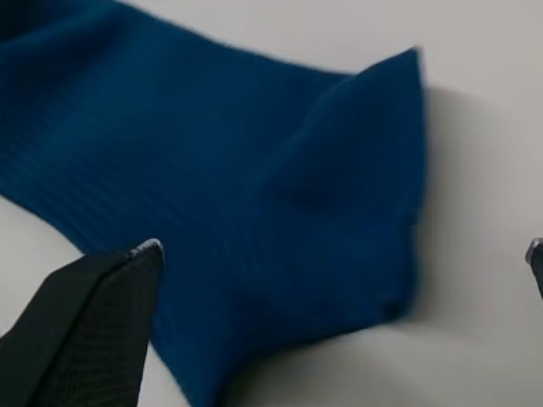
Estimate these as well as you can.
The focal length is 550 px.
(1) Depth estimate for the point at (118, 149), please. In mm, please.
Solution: about 159 mm
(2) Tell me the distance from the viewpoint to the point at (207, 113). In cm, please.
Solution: about 15.7 cm
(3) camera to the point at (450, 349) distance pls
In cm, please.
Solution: about 11.0 cm
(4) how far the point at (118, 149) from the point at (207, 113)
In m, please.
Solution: about 0.028 m
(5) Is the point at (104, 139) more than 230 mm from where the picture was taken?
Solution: no
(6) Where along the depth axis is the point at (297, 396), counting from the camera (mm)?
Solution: about 117 mm
